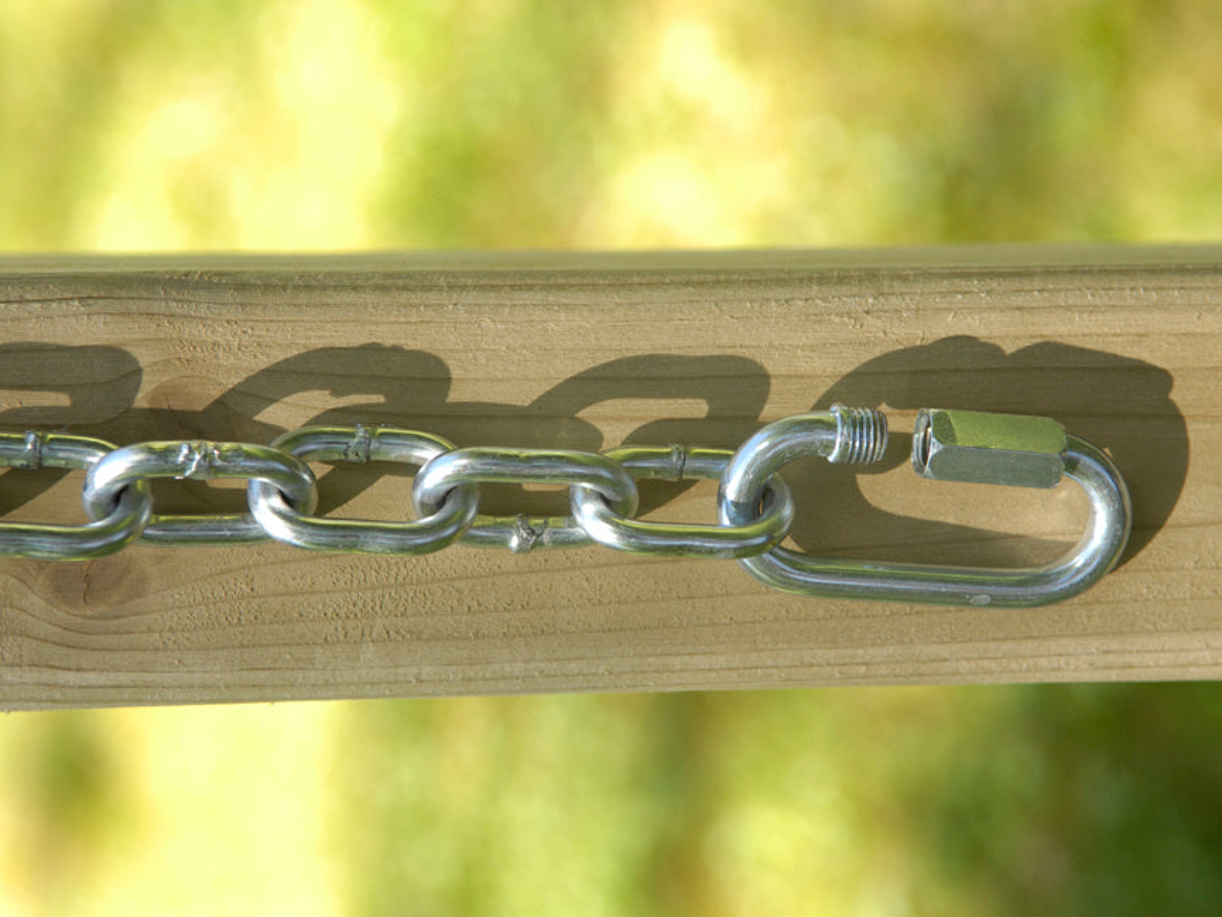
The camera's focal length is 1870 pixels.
Quick question, how long is the quick link carabiner at pixel (935, 461)? Answer: 5.7 centimeters.
Verify: width of the quick link carabiner at pixel (935, 461) > 4 centimeters? (yes/no) Answer: No.
The quick link carabiner at pixel (935, 461) — depth? Answer: 26.0 centimeters.
